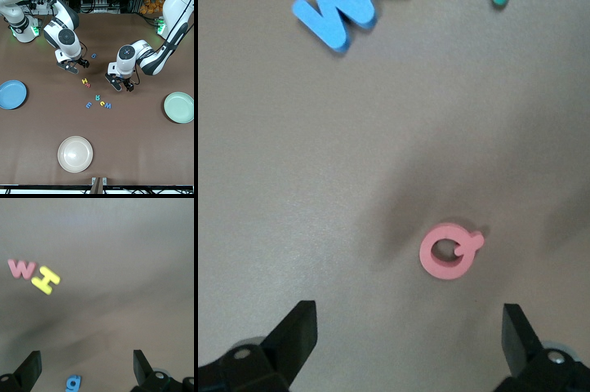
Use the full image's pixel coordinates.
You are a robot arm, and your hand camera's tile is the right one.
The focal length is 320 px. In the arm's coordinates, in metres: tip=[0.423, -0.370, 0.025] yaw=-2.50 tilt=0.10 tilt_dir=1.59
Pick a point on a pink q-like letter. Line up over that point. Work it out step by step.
Pink q-like letter: at (448, 252)
Where the gripper would land: (416, 290)
Offset right in the picture ≈ 0.020 m
Offset up in the picture ≈ 0.025 m
Picture right, in the arm's axes = (cos(yaw), sin(yaw)) = (cos(-2.50), sin(-2.50)) = (-0.801, -0.598)
Picture up, in the arm's axes = (-sin(yaw), cos(yaw)) = (0.598, -0.801)
Move = offset right · picture right + offset up · picture up = 0.020 · (-0.801, -0.598) + 0.025 · (0.598, -0.801) = (-0.001, -0.032) m
Goal = tip + move = (0.423, -0.370) + (-0.001, -0.032) = (0.422, -0.402) m
Length of the move = √((-0.001)² + (-0.032)²) = 0.032 m
Lined up already (within 0.02 m)? 0.032 ≥ 0.02, so no
